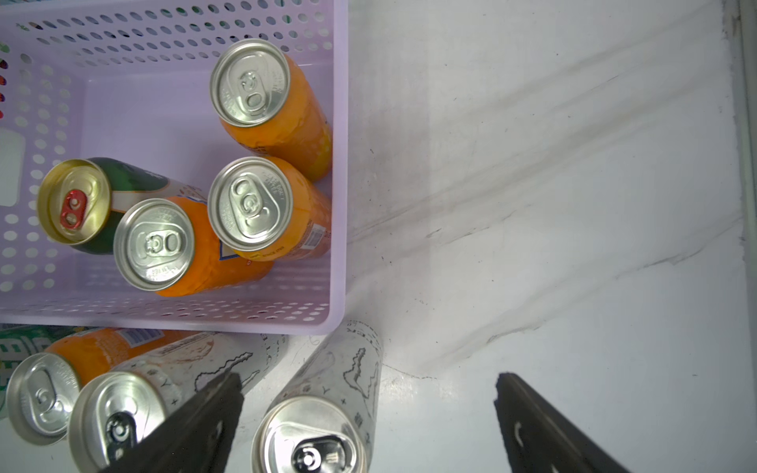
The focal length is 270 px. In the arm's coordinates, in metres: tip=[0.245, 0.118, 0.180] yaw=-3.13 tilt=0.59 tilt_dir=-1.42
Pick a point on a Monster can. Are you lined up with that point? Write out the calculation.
Monster can: pixel (316, 429)
Where the gripper would land: (386, 312)
Gap right in the picture ≈ -0.027 m
Gap up in the picture ≈ -0.030 m
Picture right, in the arm's axes = (cos(yaw), sin(yaw)) = (cos(-3.13), sin(-3.13)) = (-1.000, -0.012)
Picture up, in the arm's axes = (-sin(yaw), cos(yaw)) = (0.012, -1.000)
Move = gap right × picture right + gap up × picture up = -0.027 × (-1.000, -0.012) + (-0.030) × (0.012, -1.000) = (0.027, 0.030) m
Goal = tip + move = (0.245, 0.118) + (0.027, 0.030) = (0.272, 0.148) m
Length of the move = √(0.027² + 0.030²) = 0.040 m
Lined up (within 0.02 m)? 0.040 ≥ 0.02, so no
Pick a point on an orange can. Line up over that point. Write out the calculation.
Orange can: pixel (264, 99)
Where the gripper would land: (386, 312)
Gap right in the picture ≈ -0.072 m
Gap up in the picture ≈ 0.137 m
Picture right, in the arm's axes = (cos(yaw), sin(yaw)) = (cos(-3.13), sin(-3.13)) = (-1.000, -0.012)
Picture up, in the arm's axes = (-sin(yaw), cos(yaw)) = (0.012, -1.000)
Move = gap right × picture right + gap up × picture up = -0.072 × (-1.000, -0.012) + 0.137 × (0.012, -1.000) = (0.074, -0.136) m
Goal = tip + move = (0.245, 0.118) + (0.074, -0.136) = (0.319, -0.018) m
Length of the move = √(0.074² + (-0.136)²) = 0.155 m
Lined up to begin with (within 0.02 m)? 0.155 ≥ 0.02, so no
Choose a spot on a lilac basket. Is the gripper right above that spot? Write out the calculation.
Lilac basket: pixel (106, 69)
Where the gripper would land: (386, 312)
Gap right in the picture ≈ -0.313 m
Gap up in the picture ≈ 0.245 m
Picture right, in the arm's axes = (cos(yaw), sin(yaw)) = (cos(-3.13), sin(-3.13)) = (-1.000, -0.012)
Picture up, in the arm's axes = (-sin(yaw), cos(yaw)) = (0.012, -1.000)
Move = gap right × picture right + gap up × picture up = -0.313 × (-1.000, -0.012) + 0.245 × (0.012, -1.000) = (0.316, -0.241) m
Goal = tip + move = (0.245, 0.118) + (0.316, -0.241) = (0.561, -0.123) m
Length of the move = √(0.316² + (-0.241)²) = 0.397 m
Lined up (within 0.02 m)? 0.397 ≥ 0.02, so no
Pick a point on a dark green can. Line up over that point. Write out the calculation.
Dark green can: pixel (90, 189)
Where the gripper would land: (386, 312)
Gap right in the picture ≈ -0.189 m
Gap up in the picture ≈ 0.086 m
Picture right, in the arm's axes = (cos(yaw), sin(yaw)) = (cos(-3.13), sin(-3.13)) = (-1.000, -0.012)
Picture up, in the arm's axes = (-sin(yaw), cos(yaw)) = (0.012, -1.000)
Move = gap right × picture right + gap up × picture up = -0.189 × (-1.000, -0.012) + 0.086 × (0.012, -1.000) = (0.190, -0.084) m
Goal = tip + move = (0.245, 0.118) + (0.190, -0.084) = (0.435, 0.034) m
Length of the move = √(0.190² + (-0.084)²) = 0.208 m
Lined up to begin with (within 0.02 m)? 0.208 ≥ 0.02, so no
